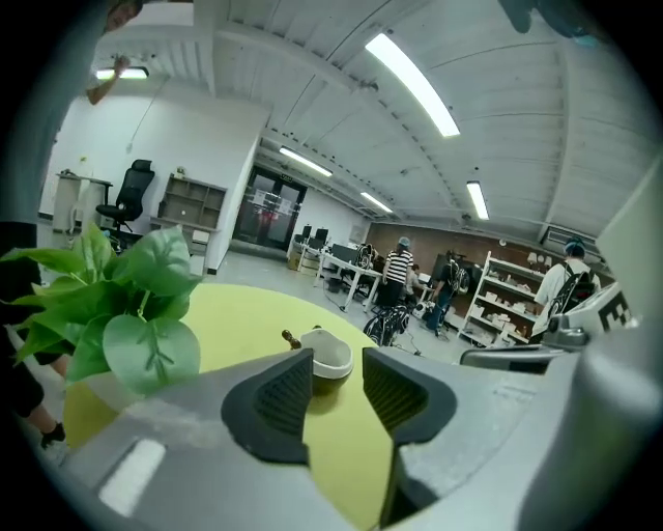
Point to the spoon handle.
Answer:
[290, 338]

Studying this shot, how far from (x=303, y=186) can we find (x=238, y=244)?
2.544 meters

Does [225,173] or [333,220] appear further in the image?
[333,220]

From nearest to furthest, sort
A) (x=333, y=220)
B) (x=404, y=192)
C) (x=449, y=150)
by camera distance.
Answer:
(x=449, y=150) → (x=404, y=192) → (x=333, y=220)

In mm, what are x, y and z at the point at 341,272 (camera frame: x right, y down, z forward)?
(163, 102, 3631)

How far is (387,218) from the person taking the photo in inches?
189.50

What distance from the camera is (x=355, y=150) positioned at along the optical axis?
2494 millimetres

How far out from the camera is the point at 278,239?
447.4 cm

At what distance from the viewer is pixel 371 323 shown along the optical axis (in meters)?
1.672

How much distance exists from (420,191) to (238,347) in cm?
396.3

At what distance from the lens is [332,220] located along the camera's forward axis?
490.5 centimetres

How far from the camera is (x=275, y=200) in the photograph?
4152 millimetres

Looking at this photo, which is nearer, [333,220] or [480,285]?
[480,285]

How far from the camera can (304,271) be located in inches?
157.63

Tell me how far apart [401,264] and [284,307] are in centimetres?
230.9

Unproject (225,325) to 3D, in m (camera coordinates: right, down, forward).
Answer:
(-0.243, 0.128, 0.297)

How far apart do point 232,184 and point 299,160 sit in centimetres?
137.4

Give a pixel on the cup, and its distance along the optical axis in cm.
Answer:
(332, 356), 24.1 cm

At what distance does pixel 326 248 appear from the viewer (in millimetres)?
3274
